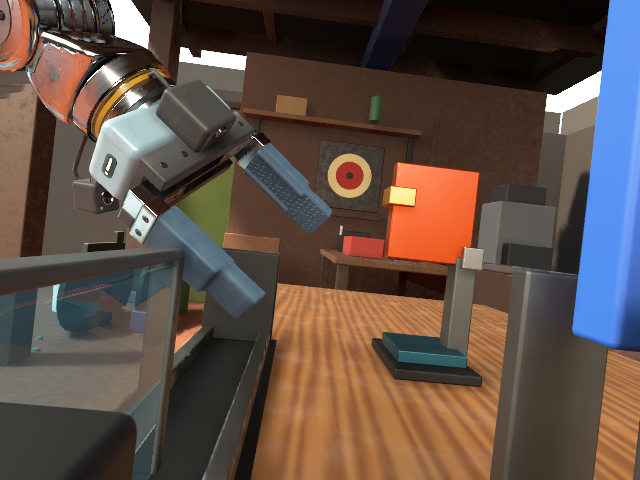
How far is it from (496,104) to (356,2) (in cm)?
177.2

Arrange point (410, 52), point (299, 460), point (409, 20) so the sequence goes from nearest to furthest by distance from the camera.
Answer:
point (299, 460), point (409, 20), point (410, 52)

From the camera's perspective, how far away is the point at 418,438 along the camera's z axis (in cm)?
34.0

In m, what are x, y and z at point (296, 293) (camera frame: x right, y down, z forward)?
(-0.066, 0.149, 1.123)

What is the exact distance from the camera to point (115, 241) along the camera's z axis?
367.8 cm

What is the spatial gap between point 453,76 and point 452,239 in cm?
549.9

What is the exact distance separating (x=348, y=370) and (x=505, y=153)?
4218 millimetres

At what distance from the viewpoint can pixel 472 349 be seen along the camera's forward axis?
2.254 feet

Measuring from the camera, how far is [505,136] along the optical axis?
4130 mm

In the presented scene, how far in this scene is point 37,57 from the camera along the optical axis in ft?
0.791

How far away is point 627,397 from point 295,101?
3.826 meters

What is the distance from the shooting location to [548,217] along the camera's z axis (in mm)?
2502

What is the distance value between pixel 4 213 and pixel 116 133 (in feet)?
8.857

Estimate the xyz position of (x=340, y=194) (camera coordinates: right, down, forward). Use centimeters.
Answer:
(20.5, -45.4, 401.5)

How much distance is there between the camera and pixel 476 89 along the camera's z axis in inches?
161.71

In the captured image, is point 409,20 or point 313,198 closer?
point 313,198

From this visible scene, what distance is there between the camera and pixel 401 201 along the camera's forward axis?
0.535 metres

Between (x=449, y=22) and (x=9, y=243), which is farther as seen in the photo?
(x=449, y=22)

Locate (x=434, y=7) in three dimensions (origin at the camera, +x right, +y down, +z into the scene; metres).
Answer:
(1.183, -2.403, 4.155)

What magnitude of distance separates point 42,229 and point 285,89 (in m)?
2.488

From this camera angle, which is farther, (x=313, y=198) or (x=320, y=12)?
(x=320, y=12)

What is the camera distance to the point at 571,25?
424.4cm

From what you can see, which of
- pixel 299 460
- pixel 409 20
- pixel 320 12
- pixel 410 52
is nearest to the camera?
pixel 299 460
